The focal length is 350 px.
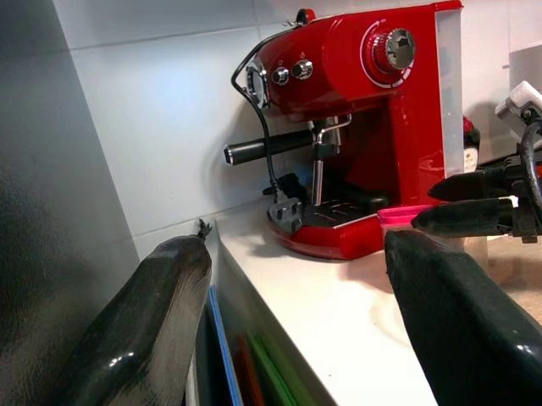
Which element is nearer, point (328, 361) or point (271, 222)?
point (328, 361)

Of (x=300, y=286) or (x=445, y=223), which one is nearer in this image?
(x=445, y=223)

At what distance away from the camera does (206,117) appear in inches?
22.96

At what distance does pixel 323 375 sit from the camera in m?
0.255

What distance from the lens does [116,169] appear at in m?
0.541

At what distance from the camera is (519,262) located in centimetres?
33.0

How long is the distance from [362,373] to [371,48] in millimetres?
329

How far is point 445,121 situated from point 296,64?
0.700ft

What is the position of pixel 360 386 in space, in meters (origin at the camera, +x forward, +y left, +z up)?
(0.239, -0.060, -0.126)

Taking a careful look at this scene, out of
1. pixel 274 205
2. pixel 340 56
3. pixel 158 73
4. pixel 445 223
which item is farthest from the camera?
pixel 158 73

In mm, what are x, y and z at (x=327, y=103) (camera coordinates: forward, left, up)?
(406, -63, 119)

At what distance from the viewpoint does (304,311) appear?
1.122 ft

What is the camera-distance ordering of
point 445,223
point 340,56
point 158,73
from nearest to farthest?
point 445,223, point 340,56, point 158,73

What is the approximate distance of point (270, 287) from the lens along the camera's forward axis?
1.335ft

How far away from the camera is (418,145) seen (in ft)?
1.441

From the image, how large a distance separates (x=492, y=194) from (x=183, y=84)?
47.0 cm

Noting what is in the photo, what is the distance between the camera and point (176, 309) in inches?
2.76

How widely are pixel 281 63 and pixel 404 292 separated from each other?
376mm

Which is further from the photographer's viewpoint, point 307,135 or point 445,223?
point 307,135

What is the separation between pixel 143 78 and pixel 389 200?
0.415m

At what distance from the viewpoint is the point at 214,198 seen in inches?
24.09

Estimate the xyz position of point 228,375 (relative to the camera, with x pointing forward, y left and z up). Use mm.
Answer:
(385, 51, -193)

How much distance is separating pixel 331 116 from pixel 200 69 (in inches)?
10.16
